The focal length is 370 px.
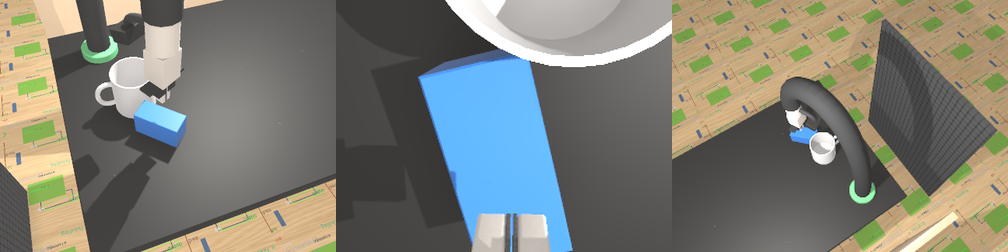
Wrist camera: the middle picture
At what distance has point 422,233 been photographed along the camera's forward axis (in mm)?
229

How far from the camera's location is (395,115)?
0.208 metres

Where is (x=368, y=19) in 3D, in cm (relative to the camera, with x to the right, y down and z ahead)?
(-6.9, -5.5, 19.4)

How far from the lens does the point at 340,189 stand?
0.730 ft

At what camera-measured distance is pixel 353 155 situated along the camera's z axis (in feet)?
0.709

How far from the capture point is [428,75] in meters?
0.148

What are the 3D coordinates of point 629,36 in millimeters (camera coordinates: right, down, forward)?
(40, -28, 114)

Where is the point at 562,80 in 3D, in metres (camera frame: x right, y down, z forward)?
(0.032, -0.025, 0.198)

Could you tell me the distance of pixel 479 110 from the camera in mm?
150

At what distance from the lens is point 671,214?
21.7 centimetres

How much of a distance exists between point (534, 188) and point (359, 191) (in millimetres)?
118

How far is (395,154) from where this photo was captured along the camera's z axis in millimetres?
215

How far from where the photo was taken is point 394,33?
0.642 feet
